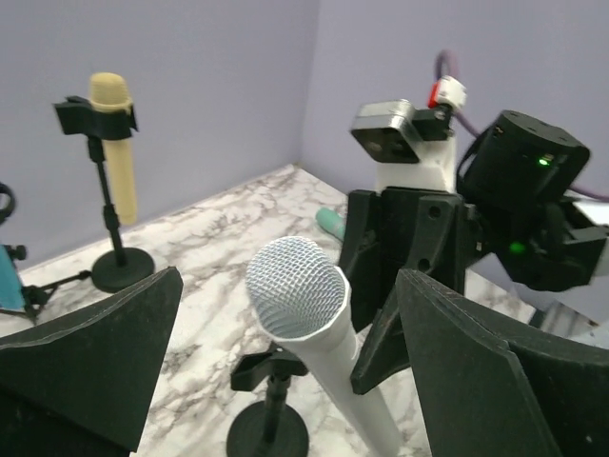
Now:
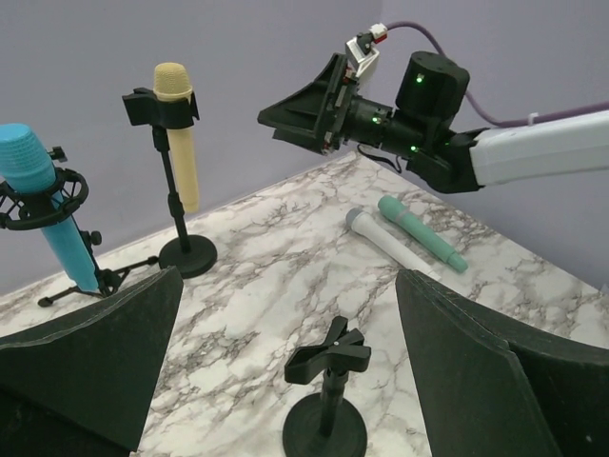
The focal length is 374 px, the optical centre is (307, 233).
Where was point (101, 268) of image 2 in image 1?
[25, 284]
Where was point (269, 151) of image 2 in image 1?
[209, 162]
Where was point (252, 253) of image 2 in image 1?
[192, 265]
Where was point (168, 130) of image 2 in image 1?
[104, 141]
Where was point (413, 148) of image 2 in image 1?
moved
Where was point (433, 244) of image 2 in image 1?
hidden
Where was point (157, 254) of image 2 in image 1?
[89, 268]
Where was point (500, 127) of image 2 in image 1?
moved
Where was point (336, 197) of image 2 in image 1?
[275, 209]
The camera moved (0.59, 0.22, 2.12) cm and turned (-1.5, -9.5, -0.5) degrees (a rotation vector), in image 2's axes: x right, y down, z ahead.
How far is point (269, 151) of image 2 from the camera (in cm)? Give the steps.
In image 1: (209, 162)
Lens distortion: small
With the camera's turn undone = (209, 162) rotated by (1.5, 9.5, 0.5) degrees = (273, 153)
Disparity in x = 273 - 269 = 4 px, too small to triangulate
Depth by eye ~ 87.0 cm
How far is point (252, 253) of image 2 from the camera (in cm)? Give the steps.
In image 1: (192, 265)
Lens distortion: small
With the camera's turn undone = (192, 265) rotated by (1.5, 9.5, 0.5) degrees = (257, 253)
Disparity in x = 257 - 252 = 5 px, too small to triangulate
Depth by eye ~ 73.9 cm
